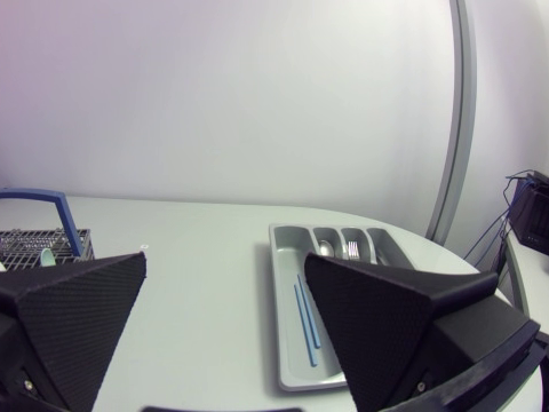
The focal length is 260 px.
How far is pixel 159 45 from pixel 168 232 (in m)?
0.525

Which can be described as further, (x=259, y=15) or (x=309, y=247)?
(x=259, y=15)

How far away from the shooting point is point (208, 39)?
59.3cm

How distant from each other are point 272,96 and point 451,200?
587 mm

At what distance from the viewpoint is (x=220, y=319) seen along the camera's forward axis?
14.47 inches

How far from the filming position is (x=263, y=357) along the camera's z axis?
12.27 inches

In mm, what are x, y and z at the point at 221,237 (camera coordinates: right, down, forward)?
(-123, 74, 599)

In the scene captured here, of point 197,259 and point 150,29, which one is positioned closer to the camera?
point 197,259

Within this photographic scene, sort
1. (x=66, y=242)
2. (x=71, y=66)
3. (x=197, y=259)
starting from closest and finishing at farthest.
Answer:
(x=66, y=242) → (x=197, y=259) → (x=71, y=66)

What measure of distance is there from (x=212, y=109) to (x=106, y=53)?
1.249ft

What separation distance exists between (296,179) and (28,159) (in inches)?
39.12

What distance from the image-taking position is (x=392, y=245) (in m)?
0.534

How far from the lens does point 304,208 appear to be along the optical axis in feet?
2.639

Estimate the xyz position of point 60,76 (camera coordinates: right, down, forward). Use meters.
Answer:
(-0.670, -0.421, 0.543)

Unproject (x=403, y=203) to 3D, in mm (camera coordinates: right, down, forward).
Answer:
(483, -5, 888)

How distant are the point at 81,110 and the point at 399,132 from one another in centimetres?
103.6

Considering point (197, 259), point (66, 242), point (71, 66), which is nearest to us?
point (66, 242)

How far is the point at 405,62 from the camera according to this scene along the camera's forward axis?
67.9 centimetres

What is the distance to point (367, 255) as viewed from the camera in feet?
1.711

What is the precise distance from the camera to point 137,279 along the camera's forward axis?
3.31 inches

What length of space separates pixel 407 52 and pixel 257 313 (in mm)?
859

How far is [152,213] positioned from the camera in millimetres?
669
